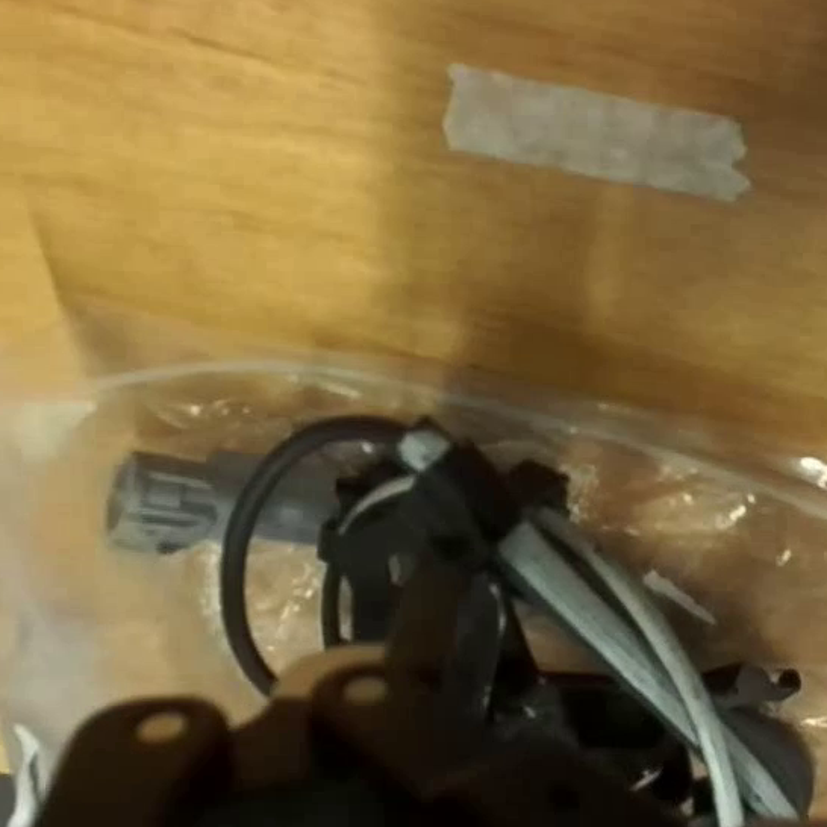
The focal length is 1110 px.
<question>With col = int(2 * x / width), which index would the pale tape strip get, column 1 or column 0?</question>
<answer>column 1</answer>
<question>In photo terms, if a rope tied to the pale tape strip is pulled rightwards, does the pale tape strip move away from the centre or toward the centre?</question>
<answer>away from the centre</answer>
